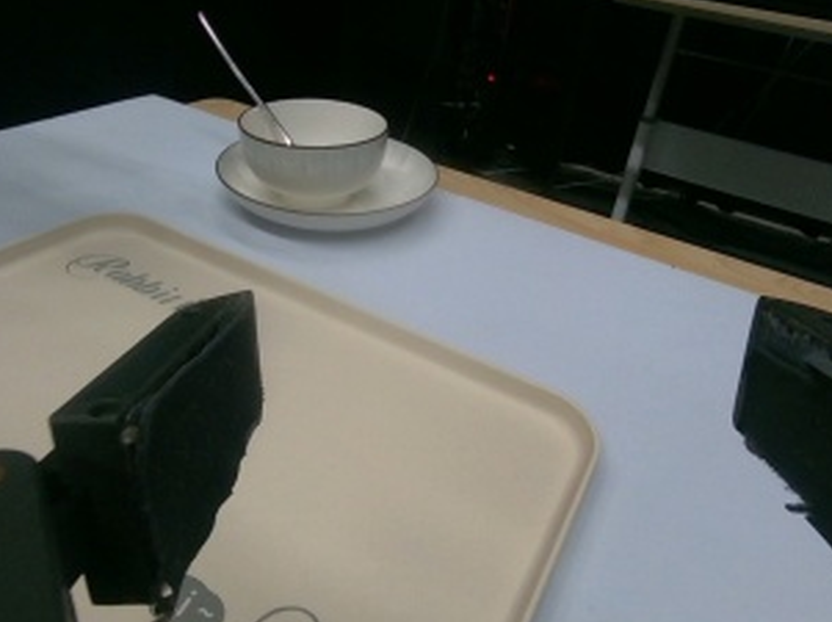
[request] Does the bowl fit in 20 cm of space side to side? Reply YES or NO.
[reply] YES.
